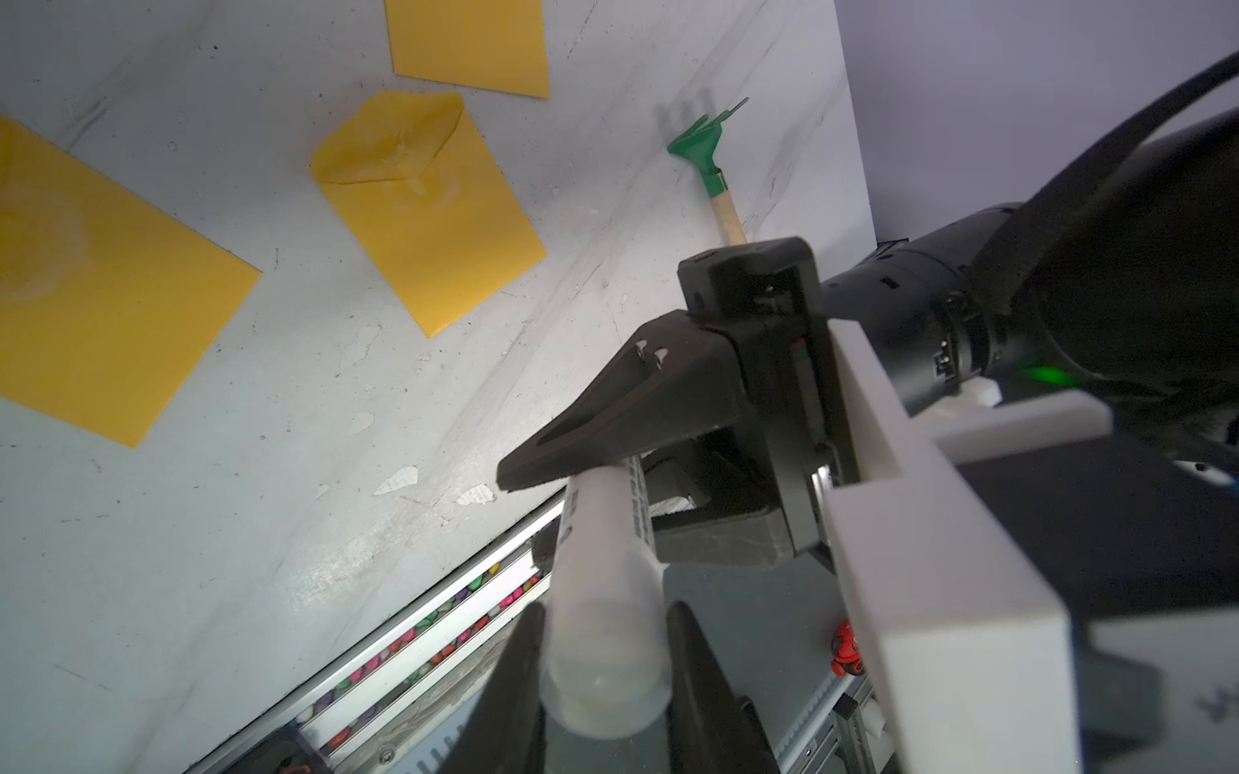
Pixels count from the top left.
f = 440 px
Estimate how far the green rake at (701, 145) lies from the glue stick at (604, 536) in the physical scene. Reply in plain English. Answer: From the glue stick to the green rake it is 0.405 meters.
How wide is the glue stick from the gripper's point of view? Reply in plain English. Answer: A grasp on the glue stick requires a jaw opening of about 0.024 meters.
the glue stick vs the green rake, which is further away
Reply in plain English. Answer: Between the glue stick and the green rake, the greater distance from the camera belongs to the green rake.
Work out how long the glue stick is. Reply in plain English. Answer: The real-world length of the glue stick comes to approximately 0.060 meters.
